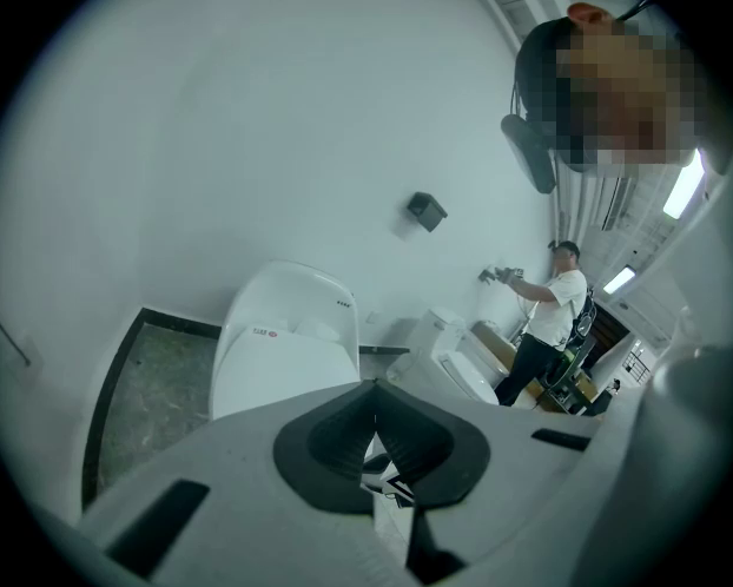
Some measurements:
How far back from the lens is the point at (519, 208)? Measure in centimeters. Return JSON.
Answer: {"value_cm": 122.1}
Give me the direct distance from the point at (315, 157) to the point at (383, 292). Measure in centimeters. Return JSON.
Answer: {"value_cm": 77.8}
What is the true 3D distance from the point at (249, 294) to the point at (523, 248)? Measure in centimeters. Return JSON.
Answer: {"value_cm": 254.7}
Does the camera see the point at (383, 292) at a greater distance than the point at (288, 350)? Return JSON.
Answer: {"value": true}
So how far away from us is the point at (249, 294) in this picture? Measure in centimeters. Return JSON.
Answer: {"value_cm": 42.7}
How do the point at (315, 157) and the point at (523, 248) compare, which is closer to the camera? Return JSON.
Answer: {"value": "point at (315, 157)"}
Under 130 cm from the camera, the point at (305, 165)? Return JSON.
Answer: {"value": true}
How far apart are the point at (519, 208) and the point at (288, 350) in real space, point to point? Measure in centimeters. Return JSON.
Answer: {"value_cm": 199.1}
